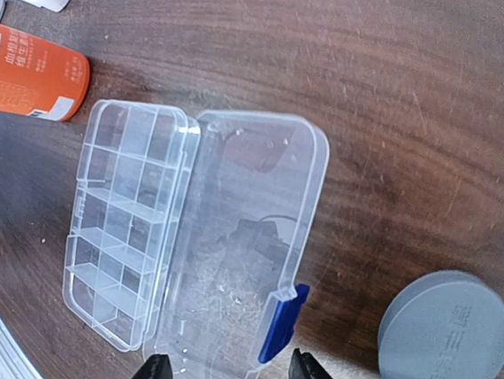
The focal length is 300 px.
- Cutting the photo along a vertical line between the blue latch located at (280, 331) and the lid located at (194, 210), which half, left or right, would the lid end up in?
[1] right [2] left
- [2] left
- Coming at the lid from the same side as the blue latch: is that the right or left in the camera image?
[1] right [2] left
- [1] right
